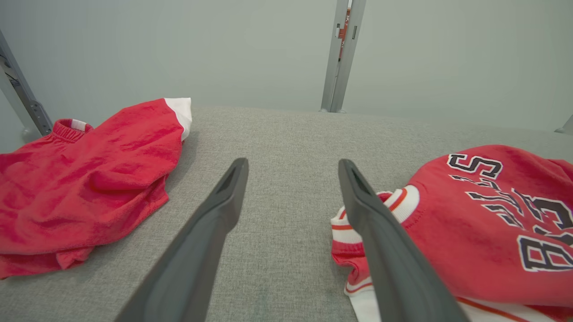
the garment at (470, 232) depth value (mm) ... 149
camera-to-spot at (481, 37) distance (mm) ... 622
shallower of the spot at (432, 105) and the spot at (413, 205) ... spot at (413, 205)
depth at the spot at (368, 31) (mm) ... 616
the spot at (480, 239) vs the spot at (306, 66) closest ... spot at (480, 239)
